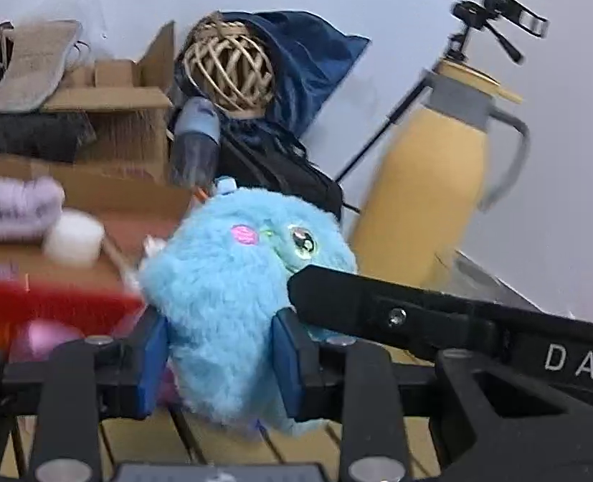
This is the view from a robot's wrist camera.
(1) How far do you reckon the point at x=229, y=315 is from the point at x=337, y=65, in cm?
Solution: roughly 98.8 centimetres
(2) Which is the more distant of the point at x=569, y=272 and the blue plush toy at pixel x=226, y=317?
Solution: the point at x=569, y=272
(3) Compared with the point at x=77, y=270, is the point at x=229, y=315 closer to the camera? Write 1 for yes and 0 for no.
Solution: 1
